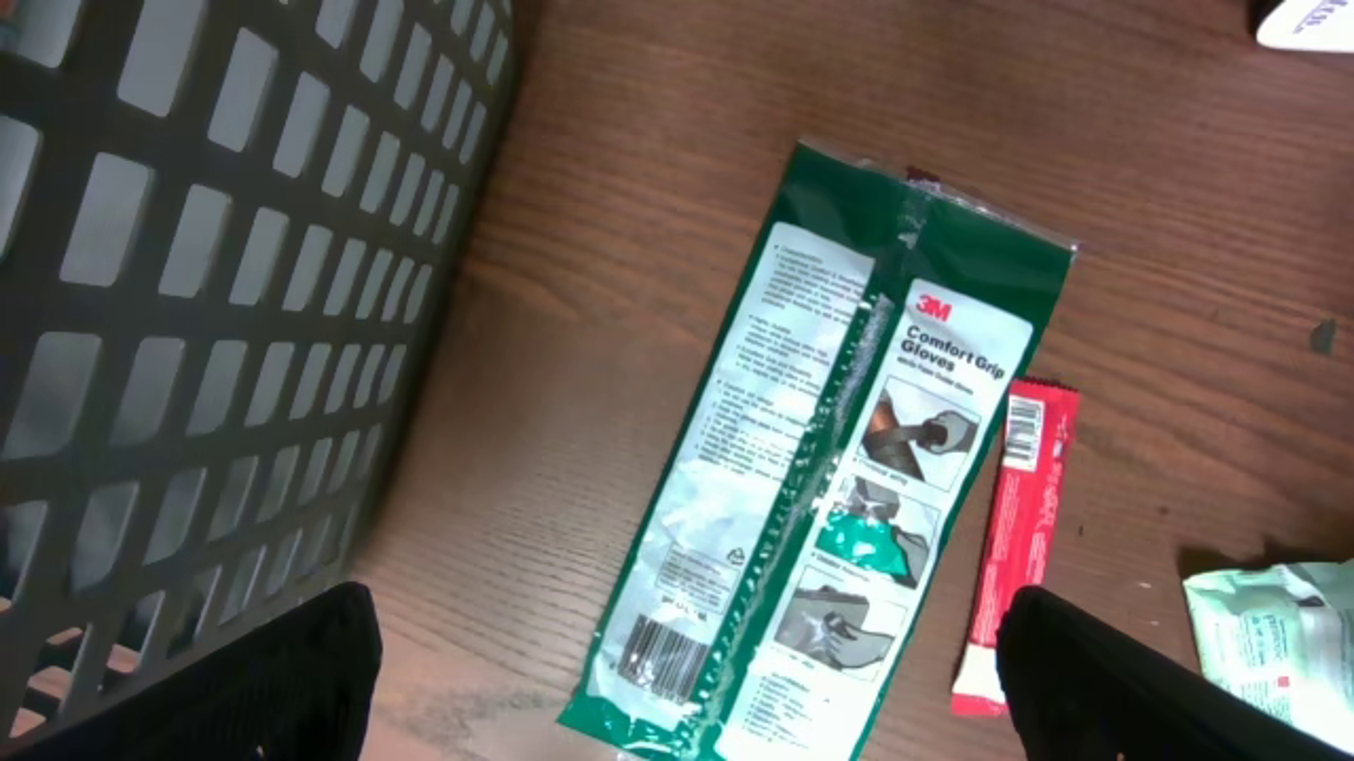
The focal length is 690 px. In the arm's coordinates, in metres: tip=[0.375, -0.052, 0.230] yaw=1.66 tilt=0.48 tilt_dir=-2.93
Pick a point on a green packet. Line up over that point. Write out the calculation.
Green packet: at (900, 286)
Going straight down, the gripper lands at: (709, 464)
Gap right in the image ≈ 0.087 m
Gap up in the image ≈ 0.084 m
Image right, in the arm's axes = (cos(yaw), sin(yaw)) = (cos(1.66), sin(1.66)) = (-0.089, 0.996)
Image up, in the arm's axes = (-sin(yaw), cos(yaw)) = (-0.996, -0.089)
Move = gap right · image right + gap up · image up = 0.087 · (-0.089, 0.996) + 0.084 · (-0.996, -0.089) = (-0.091, 0.079) m
Target = tip + move = (0.375, -0.052) + (-0.091, 0.079) = (0.284, 0.027) m
Length of the move = √((-0.091)² + 0.079²) = 0.121 m
Lined up before moving (within 0.02 m)? 0.121 ≥ 0.02, so no
